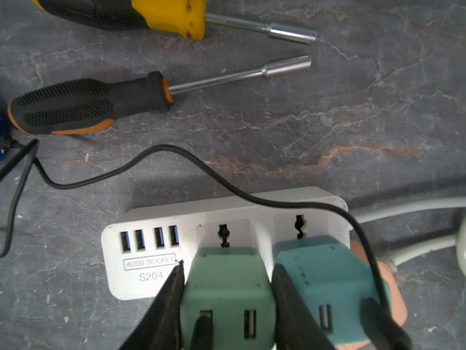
**Relative to my fingertips, how far to the side is the white power strip at (158, 236)?**
0.045 metres to the left.

**Distance from the jaw tips to the white power strip at (158, 236) along the approach axis?**
Estimated 0.032 metres.

